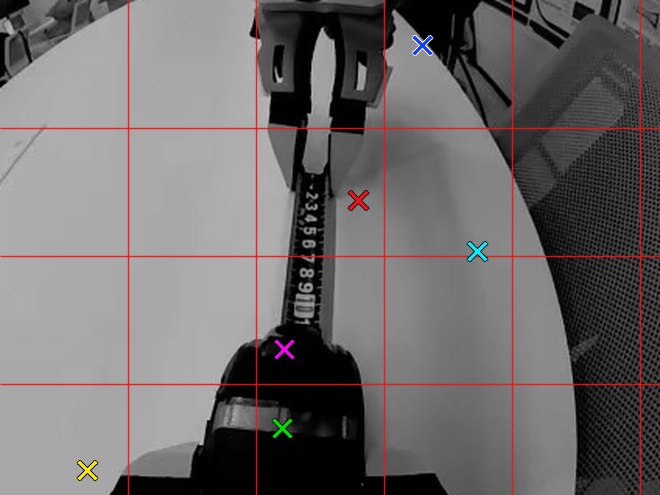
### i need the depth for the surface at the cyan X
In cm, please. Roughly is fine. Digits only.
22

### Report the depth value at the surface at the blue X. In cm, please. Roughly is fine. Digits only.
47

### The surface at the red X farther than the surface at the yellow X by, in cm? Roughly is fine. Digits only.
12

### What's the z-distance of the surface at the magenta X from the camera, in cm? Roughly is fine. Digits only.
10

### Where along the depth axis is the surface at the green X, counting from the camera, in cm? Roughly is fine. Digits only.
8

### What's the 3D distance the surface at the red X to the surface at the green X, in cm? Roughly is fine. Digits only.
18

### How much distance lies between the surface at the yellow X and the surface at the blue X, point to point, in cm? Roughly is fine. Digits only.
66

